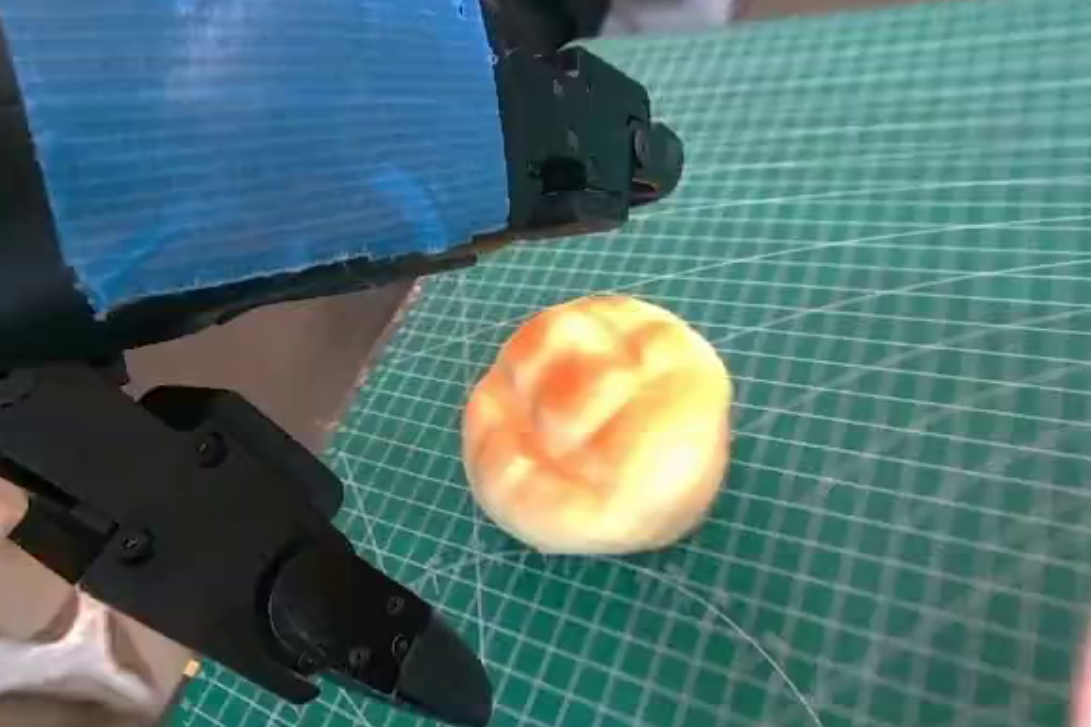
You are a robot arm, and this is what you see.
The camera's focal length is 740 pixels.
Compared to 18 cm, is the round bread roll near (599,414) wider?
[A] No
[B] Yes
[A] No
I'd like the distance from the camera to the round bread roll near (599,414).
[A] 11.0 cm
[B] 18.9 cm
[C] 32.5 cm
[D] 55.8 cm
[B] 18.9 cm
